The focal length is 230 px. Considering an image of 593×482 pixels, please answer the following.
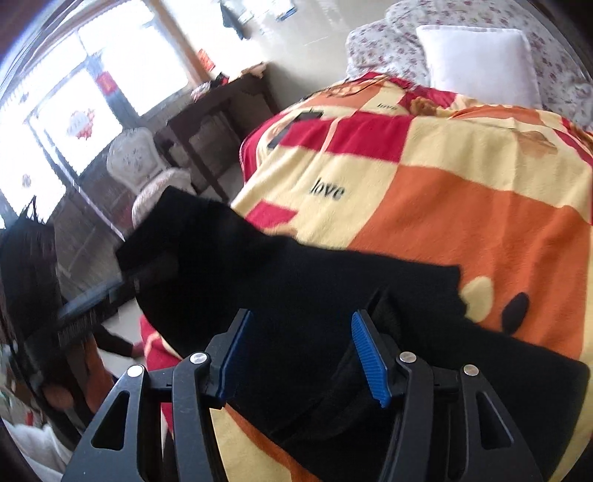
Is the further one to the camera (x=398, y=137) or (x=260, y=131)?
(x=260, y=131)

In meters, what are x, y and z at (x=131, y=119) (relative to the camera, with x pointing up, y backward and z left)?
(1.286, -1.426, 1.624)

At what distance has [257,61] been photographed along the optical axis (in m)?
1.32

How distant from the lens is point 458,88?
1.292 feet

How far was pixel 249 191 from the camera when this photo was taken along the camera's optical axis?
34.6 cm

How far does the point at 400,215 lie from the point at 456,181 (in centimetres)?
7.1

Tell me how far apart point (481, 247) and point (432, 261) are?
4.7cm

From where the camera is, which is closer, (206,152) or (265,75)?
(265,75)

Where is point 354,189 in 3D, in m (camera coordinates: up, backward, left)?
(0.074, -0.249, -0.061)

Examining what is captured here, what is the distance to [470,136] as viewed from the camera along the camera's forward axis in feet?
0.55

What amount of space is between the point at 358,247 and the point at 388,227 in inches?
1.37

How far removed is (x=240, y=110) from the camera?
1922mm

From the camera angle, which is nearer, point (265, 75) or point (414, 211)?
point (414, 211)

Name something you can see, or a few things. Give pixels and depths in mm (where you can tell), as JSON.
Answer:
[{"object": "dark desk", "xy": [222, 108]}, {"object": "pale chair", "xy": [145, 174], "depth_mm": 1524}, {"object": "pants", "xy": [334, 282], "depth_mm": 165}]

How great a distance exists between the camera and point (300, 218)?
0.27 meters

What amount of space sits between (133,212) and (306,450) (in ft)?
5.68

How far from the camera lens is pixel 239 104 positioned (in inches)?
72.75

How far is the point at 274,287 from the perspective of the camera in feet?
0.59
